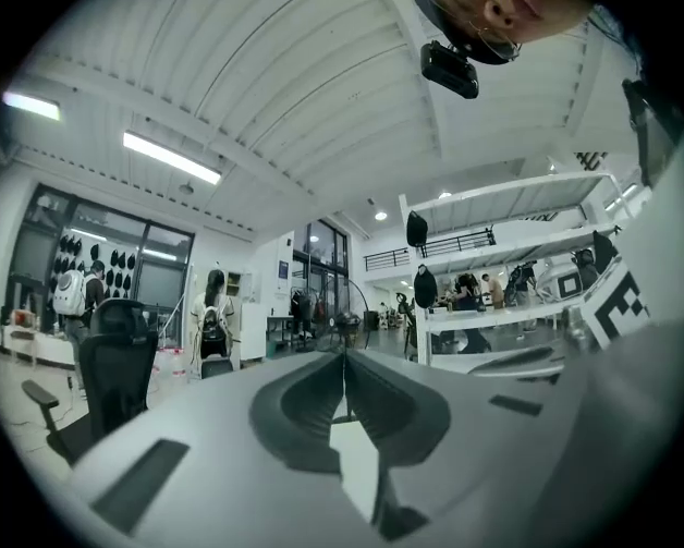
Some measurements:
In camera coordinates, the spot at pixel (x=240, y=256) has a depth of 3.127 m.
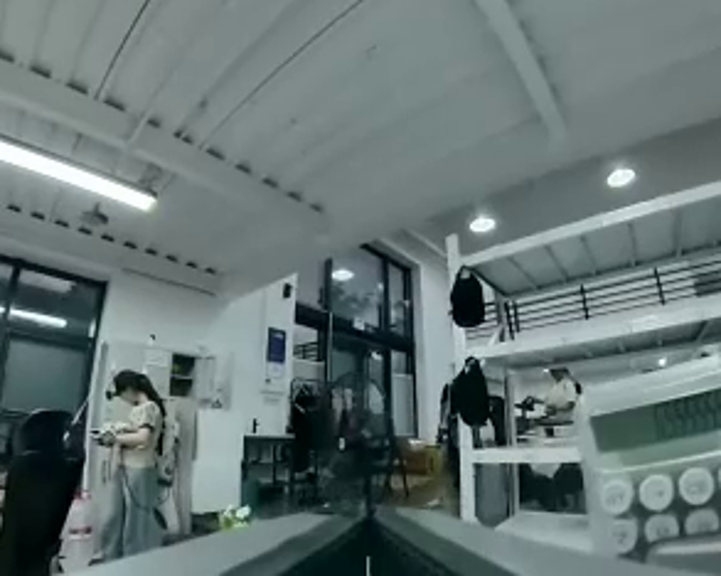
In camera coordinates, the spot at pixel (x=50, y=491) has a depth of 0.880 m.
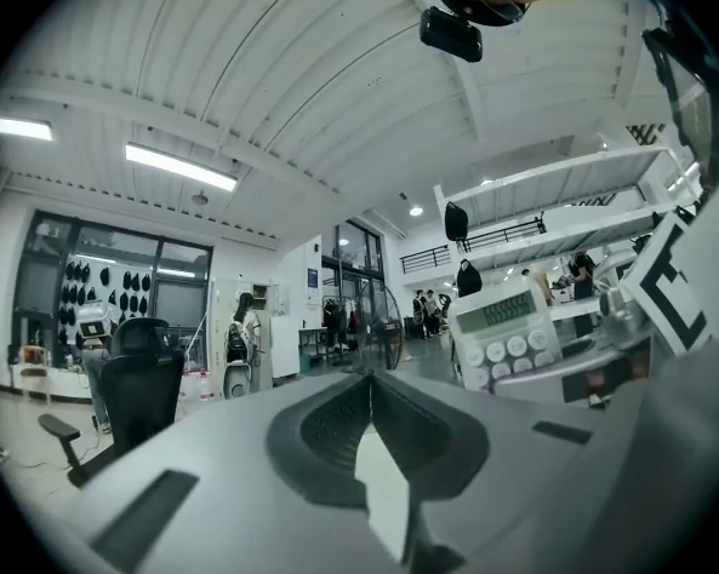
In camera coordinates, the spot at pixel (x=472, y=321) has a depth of 0.156 m.
